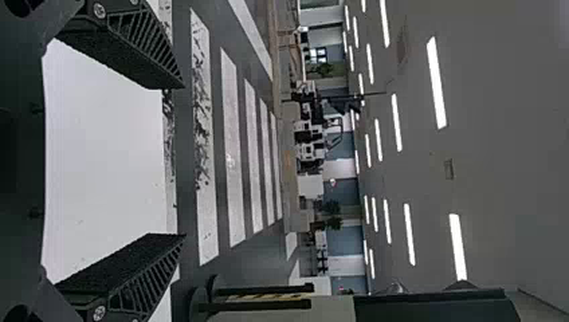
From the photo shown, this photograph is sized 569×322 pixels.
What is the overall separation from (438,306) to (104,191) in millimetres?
1504

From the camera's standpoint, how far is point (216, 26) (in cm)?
324.3

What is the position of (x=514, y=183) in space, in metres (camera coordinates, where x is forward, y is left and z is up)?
(2.546, -1.988, -0.206)

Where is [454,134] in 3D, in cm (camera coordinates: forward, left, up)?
(365.4, -208.1, 31.5)

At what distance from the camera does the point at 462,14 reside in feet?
10.534

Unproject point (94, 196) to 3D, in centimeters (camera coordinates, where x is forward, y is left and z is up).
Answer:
(43.3, 29.1, -5.5)

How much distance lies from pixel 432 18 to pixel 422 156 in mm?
2159

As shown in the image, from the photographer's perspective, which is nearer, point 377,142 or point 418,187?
point 418,187

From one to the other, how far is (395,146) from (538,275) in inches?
183.17

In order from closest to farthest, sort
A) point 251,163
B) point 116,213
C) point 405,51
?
point 116,213 → point 251,163 → point 405,51

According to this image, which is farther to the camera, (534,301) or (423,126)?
(423,126)

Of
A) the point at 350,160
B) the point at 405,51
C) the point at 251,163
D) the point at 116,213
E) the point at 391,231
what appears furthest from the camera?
the point at 350,160

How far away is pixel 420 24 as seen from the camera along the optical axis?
4522 millimetres

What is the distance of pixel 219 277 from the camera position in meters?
2.679

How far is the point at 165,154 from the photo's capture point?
2.003 meters

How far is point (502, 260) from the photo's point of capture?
282.3 centimetres

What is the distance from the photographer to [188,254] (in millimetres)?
2202

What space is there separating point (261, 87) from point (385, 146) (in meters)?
4.101

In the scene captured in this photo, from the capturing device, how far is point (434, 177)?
4.486m

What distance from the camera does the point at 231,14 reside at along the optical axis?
389.3 cm

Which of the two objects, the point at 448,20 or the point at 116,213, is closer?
the point at 116,213

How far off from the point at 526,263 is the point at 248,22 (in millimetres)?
4816

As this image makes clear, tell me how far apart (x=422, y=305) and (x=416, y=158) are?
4298 millimetres
